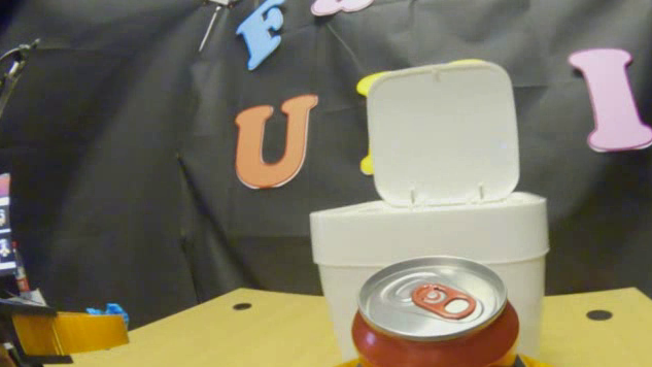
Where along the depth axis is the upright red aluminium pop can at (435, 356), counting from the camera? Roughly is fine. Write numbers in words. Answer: nine centimetres
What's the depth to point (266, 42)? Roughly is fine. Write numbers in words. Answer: one hundred ten centimetres
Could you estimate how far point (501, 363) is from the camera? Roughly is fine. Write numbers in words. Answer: nine centimetres
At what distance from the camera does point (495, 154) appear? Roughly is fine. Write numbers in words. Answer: thirty-six centimetres
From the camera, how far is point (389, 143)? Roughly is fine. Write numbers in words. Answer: forty-three centimetres
